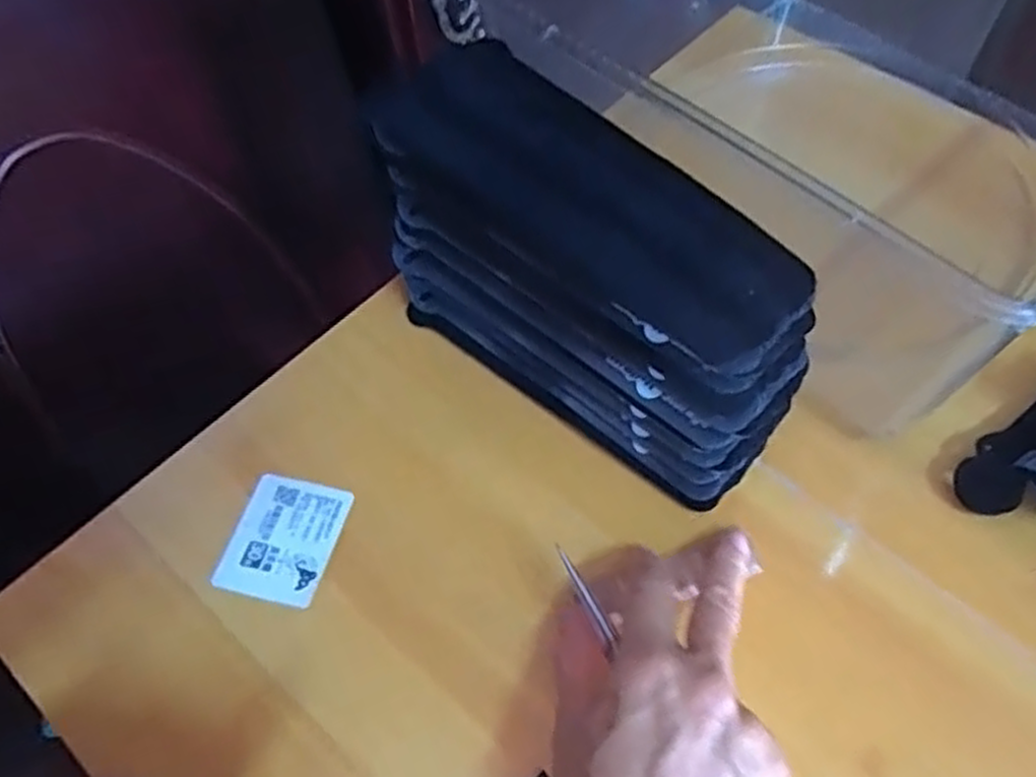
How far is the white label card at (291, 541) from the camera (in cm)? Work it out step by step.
Edges: (307, 481), (257, 599)
Physical size ≈ 6.2 cm
Apparent size = √((307 − 257)² + (599 − 481)²) = 128 px
Focal length ≈ 800 px
Distance = focal length × physical size ÷ apparent size = 800 × 6.2 ÷ 128 = 38.8 cm
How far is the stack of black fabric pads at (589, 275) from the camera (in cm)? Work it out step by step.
Edges: (366, 106), (791, 406)
Physical size ≈ 24.7 cm
Apparent size = √((791 − 366)² + (406 − 106)²) = 520 px
Distance = focal length × physical size ÷ apparent size = 800 × 24.7 ÷ 520 = 38.0 cm
